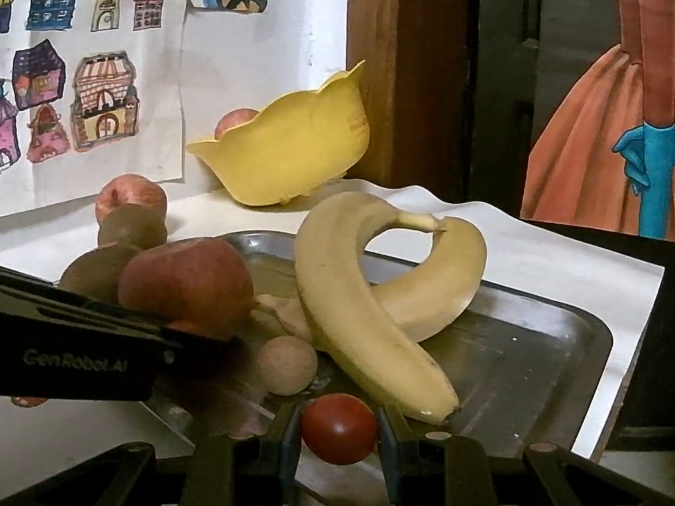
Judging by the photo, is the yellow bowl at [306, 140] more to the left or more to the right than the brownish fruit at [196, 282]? right
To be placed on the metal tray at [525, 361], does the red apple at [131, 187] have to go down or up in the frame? down
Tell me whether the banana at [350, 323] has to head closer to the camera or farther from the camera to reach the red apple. farther
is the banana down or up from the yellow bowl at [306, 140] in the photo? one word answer down
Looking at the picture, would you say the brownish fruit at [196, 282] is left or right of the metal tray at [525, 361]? left
